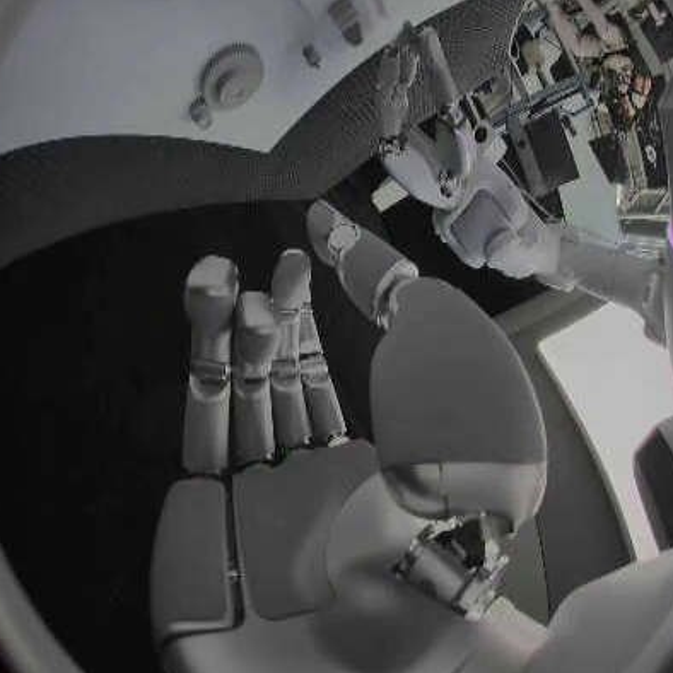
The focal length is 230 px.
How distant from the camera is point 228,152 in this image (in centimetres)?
25.5

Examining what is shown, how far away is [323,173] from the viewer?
55.8 cm

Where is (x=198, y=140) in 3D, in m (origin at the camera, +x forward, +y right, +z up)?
(0.199, -0.164, 0.177)

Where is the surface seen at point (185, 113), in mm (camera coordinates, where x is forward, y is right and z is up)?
(151, -151, 168)

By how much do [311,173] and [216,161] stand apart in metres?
0.31

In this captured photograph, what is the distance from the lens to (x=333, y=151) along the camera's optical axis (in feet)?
1.51

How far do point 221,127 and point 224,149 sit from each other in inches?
1.78

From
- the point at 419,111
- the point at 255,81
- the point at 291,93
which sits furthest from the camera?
the point at 419,111

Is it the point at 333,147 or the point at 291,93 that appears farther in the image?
the point at 333,147

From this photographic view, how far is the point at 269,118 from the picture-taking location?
0.788 feet

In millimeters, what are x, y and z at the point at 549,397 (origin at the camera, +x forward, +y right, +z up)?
(1375, 1741, -450)

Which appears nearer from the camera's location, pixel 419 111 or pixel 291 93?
pixel 291 93

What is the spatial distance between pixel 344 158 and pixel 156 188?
1.533 feet

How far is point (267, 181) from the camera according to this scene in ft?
1.35

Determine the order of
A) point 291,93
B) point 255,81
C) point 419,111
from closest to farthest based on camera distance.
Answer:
1. point 255,81
2. point 291,93
3. point 419,111

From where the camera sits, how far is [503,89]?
0.83 meters

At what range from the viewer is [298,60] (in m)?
0.17

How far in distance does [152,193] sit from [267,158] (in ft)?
0.64

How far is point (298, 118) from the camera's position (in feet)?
0.91

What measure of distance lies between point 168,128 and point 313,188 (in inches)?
20.64

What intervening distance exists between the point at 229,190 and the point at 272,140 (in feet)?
0.36

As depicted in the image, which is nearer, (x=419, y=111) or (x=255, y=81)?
(x=255, y=81)

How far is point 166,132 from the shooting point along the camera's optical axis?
0.15 m
